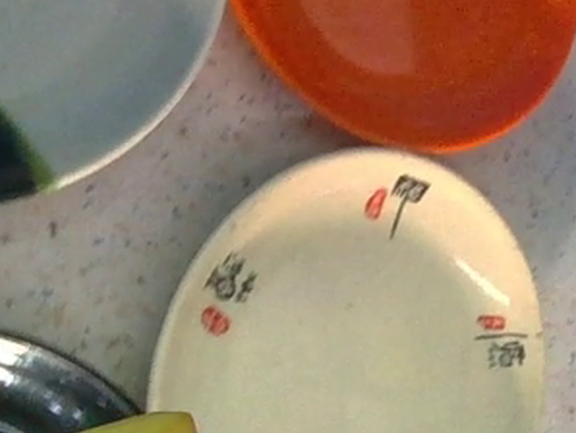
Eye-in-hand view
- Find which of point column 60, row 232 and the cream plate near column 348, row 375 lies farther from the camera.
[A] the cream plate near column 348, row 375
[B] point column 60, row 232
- [A] the cream plate near column 348, row 375
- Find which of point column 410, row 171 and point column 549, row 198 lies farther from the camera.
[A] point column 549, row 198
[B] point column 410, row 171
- [A] point column 549, row 198
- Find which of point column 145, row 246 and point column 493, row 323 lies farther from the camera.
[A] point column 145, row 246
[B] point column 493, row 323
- [B] point column 493, row 323
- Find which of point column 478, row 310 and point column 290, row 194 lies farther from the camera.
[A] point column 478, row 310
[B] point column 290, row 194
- [A] point column 478, row 310
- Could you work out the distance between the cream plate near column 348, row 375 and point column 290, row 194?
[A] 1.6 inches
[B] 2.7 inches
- [B] 2.7 inches
